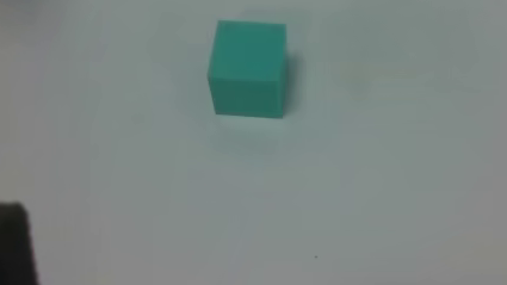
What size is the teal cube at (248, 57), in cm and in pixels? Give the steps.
True span ≈ 5.1 cm
Endpoints: (244, 114), (251, 23)
Apparent span = sqrt((251 - 244)^2 + (114 - 23)^2) = 91 px
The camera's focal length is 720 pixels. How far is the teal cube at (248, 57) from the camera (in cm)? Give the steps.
Depth = focal length * true span / apparent span = 720 * 5.1 / 91 = 40.4 cm
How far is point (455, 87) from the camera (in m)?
0.41
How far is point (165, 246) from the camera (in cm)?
35.9
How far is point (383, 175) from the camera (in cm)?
37.7
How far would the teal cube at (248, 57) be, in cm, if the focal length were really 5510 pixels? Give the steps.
Depth = focal length * true span / apparent span = 5510 * 5.1 / 91 = 308.8 cm
